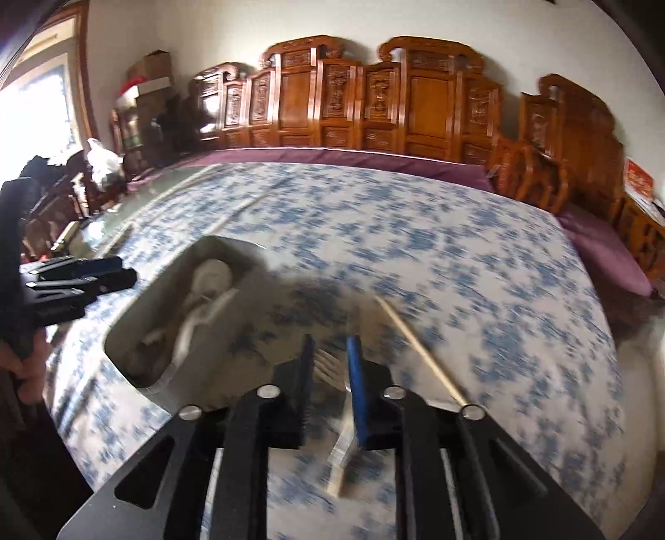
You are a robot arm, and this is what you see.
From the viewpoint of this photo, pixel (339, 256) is 13.9 in away.
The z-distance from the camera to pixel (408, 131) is 40.4 in.
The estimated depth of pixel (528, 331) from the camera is 9.4 in.
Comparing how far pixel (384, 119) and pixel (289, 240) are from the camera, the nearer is pixel (289, 240).
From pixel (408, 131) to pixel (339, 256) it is 40.0 in.
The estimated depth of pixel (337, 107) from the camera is 43.0 in.
